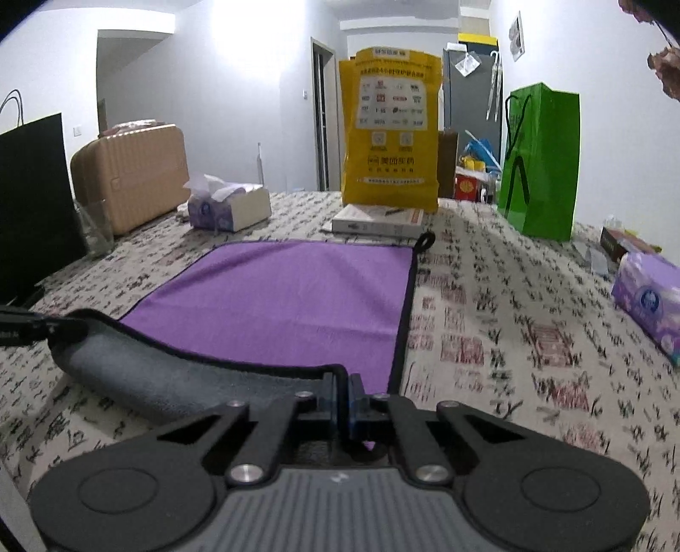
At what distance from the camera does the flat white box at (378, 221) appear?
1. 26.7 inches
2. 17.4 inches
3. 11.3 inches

2

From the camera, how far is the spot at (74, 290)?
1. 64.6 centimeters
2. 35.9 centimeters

2

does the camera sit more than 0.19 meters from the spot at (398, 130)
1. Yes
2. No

1

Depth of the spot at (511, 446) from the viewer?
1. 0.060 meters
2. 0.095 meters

1

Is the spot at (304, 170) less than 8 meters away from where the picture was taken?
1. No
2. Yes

2

